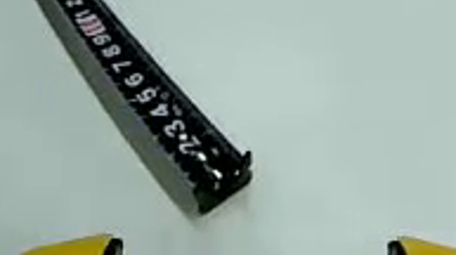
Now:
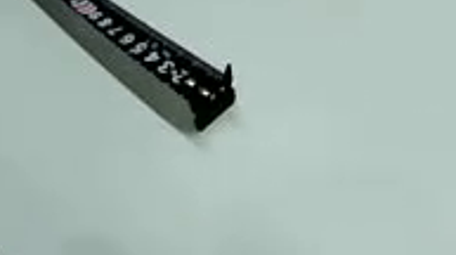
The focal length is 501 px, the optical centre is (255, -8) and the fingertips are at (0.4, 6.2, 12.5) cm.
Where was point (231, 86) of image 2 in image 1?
[248, 171]
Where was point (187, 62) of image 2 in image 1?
[201, 128]
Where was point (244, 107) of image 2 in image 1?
[256, 194]
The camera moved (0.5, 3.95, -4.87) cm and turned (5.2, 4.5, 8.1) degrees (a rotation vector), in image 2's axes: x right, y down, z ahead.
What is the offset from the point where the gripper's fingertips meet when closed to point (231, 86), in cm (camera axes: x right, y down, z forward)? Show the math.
Match in image 1: (248, 171)
Lens distortion: small
Corrected for the turn = (248, 171) rotated by (-5.2, -4.5, -8.1) degrees = (237, 226)
Disparity in y = 226 - 86 = 140 px
Pixels from centre = 226 - (-8) = 234 px
Depth = (focal length × move down - pixels from centre × move ahead) / disparity = (501 × 3.95 - 234 × (-4.87)) / 140 = (1978.95 - (-1139.58)) / 140 = 3118.53 / 140 = 22.3 cm
Right of the camera = (x - centre x) × depth / focal length = (231 - 255) × 22.3 / 501 = -1.1 cm
Down from the camera = (y - centre y) × depth / focal length = (86 - (-8)) × 22.3 / 501 = 4.2 cm
From the fingertips = (right, down, depth) - fingertips = (-1.1, 4.2, 22.3) - (0.4, 6.2, 12.5) = (-1.5, -2.0, 9.8) cm
If I closed now, would that point be between the fingertips? no
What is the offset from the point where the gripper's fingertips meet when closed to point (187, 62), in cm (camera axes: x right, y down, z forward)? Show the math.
Match in image 1: (201, 128)
Lens distortion: small
Corrected for the turn = (201, 128) rotated by (-5.2, -4.5, -8.1) degrees = (183, 189)
Disparity in y = 189 - 62 = 127 px
Pixels from centre = 189 - (-8) = 197 px
Depth = (focal length × move down - pixels from centre × move ahead) / disparity = (501 × 3.95 - 197 × (-4.87)) / 127 = (1978.95 - (-959.39)) / 127 = 2938.34 / 127 = 23.1 cm
Right of the camera = (x - centre x) × depth / focal length = (187 - 255) × 23.1 / 501 = -3.1 cm
Down from the camera = (y - centre y) × depth / focal length = (62 - (-8)) × 23.1 / 501 = 3.2 cm
From the fingertips = (right, down, depth) - fingertips = (-3.1, 3.2, 23.1) - (0.4, 6.2, 12.5) = (-3.5, -3.0, 10.6) cm
If I closed now, would that point be between the fingertips? no
